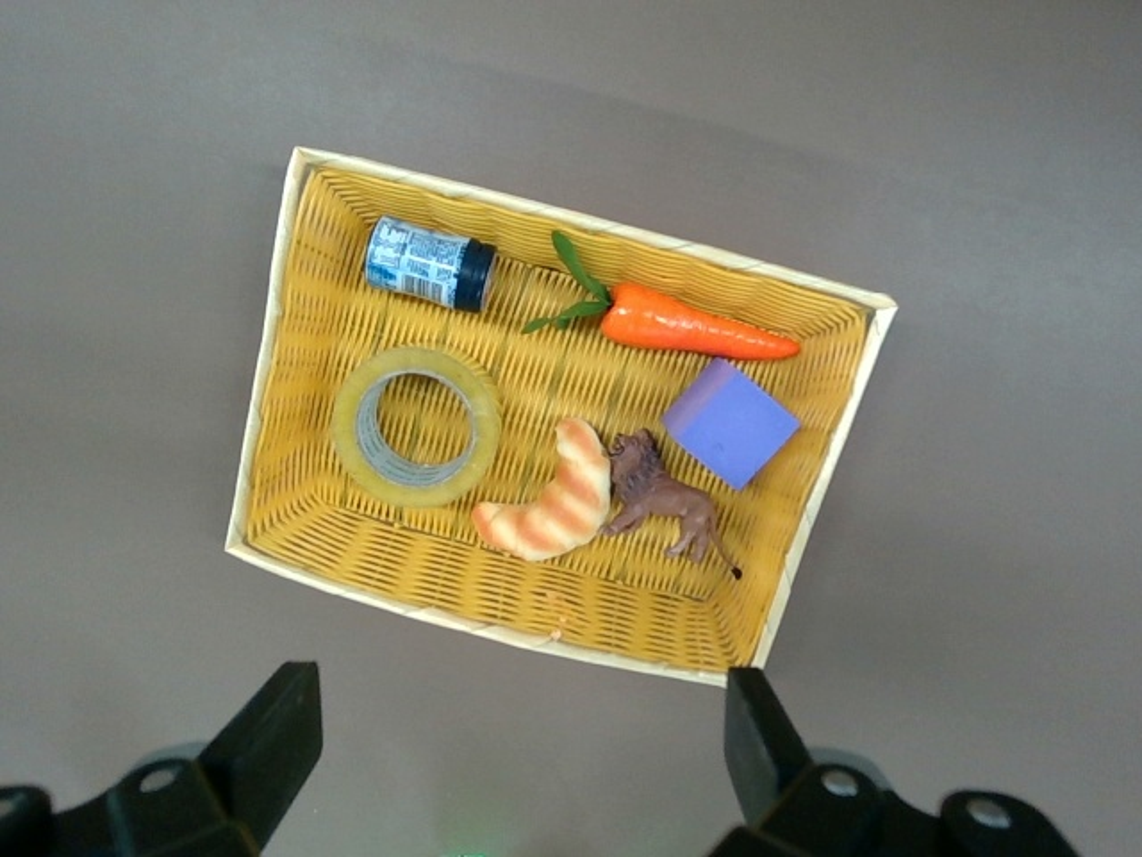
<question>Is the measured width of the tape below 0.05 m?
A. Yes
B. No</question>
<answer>B.</answer>
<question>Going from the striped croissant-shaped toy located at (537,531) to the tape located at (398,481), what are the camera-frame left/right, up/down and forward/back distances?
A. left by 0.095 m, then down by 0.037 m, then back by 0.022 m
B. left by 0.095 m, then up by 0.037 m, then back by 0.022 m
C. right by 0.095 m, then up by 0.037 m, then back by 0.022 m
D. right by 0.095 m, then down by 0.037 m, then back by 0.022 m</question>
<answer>B.</answer>
